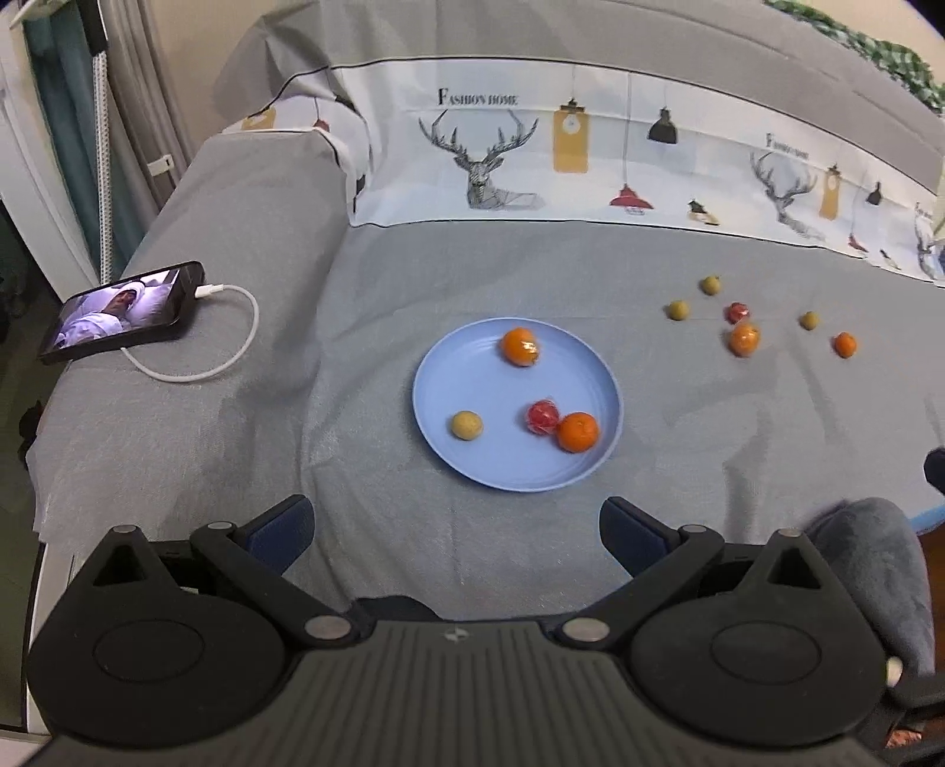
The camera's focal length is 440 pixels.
Depth to the light blue plate at (472, 383), please.
1: 1.73 metres 2: 0.44 metres 3: 3.43 metres 4: 0.87 metres
2

Would you say the light blue plate at (472, 383) is wider than 0.34 metres?
1: Yes 2: No
2

Which has more distance from the camera: the printed deer-pattern cloth at (590, 159) or the phone at (121, 310)?
1: the phone 2: the printed deer-pattern cloth
2

Quick one: depth of the small yellow fruit at (466, 425)?
1: 0.84 metres 2: 0.39 metres
2

Give the depth of the red fruit at (541, 416) relative to the camera.
1: 0.40 metres 2: 0.60 metres
1

